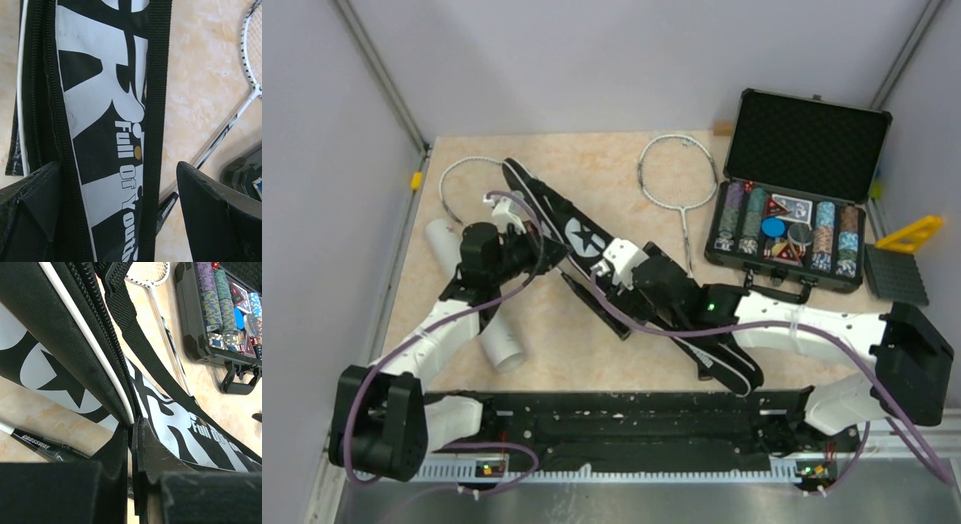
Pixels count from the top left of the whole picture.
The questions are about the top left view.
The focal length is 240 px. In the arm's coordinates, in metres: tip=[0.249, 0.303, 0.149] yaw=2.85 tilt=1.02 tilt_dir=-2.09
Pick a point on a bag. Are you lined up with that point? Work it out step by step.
Bag: at (106, 109)
Where the gripper would land if it went straight down: (107, 164)
Error right in the image ≈ 0.000 m
Error up in the image ≈ 0.041 m
Image right, in the arm's axes = (cos(yaw), sin(yaw)) = (cos(2.85), sin(2.85)) = (-0.958, 0.287)
Image up, in the arm's axes = (-sin(yaw), cos(yaw)) = (-0.287, -0.958)
Move = error right · image right + error up · image up = 0.000 · (-0.958, 0.287) + 0.041 · (-0.287, -0.958) = (-0.012, -0.039) m
New position = tip + move = (0.249, 0.303) + (-0.012, -0.039) = (0.237, 0.264) m
Distance to move = √((-0.012)² + (-0.039)²) = 0.041 m
Lined up (within 0.02 m)? 0.041 ≥ 0.02, so no
